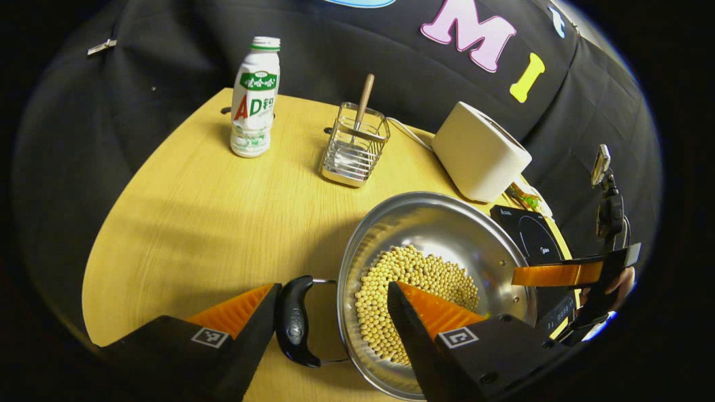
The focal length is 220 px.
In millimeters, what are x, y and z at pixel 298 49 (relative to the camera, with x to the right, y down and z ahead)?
(-146, -447, 426)

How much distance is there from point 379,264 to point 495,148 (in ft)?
1.056

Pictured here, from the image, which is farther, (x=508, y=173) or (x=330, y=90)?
(x=330, y=90)

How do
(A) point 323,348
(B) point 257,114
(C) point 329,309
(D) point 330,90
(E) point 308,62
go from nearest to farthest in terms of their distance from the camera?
(A) point 323,348, (C) point 329,309, (B) point 257,114, (E) point 308,62, (D) point 330,90

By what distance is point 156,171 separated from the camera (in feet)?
0.662

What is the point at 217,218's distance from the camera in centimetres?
20.7

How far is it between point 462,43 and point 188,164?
81.9 centimetres

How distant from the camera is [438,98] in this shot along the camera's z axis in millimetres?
656

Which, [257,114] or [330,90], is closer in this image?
[257,114]

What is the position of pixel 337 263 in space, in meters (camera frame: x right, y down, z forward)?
(-0.021, 0.077, 0.230)

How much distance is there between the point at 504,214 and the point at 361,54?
0.573 metres

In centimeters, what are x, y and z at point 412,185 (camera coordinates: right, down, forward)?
(10.2, -3.2, 39.6)

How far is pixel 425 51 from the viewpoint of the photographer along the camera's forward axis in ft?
1.621

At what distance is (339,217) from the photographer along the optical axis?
0.279 metres

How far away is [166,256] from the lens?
0.149 meters

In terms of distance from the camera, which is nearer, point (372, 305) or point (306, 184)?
point (372, 305)

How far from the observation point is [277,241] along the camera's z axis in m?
0.221

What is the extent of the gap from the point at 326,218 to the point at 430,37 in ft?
2.159

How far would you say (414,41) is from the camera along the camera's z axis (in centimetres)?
46.3

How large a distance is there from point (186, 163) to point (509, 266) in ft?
1.599

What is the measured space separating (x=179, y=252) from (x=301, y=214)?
0.153 meters

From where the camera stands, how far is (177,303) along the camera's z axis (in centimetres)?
12.5

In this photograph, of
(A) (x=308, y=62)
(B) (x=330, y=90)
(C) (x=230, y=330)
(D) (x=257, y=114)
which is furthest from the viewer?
(B) (x=330, y=90)
